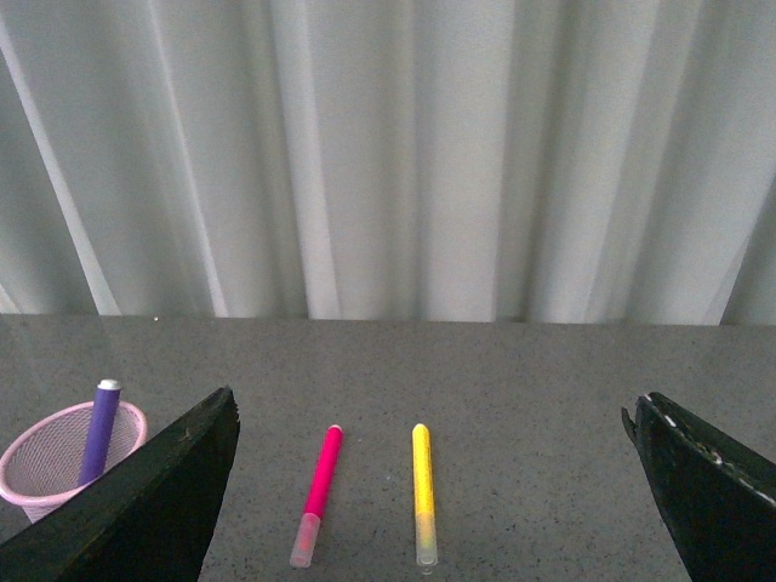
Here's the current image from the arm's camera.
### For the next grasp on the pink pen at 330,451, shift left or shift right?
a: left
b: right
a

### For the hand to aim right at the pink pen at 330,451, up or down according to its camera?
a: down
b: up
a

### fingers to the purple pen at 109,391 how far
a: 0.69 m
b: 0.34 m
b

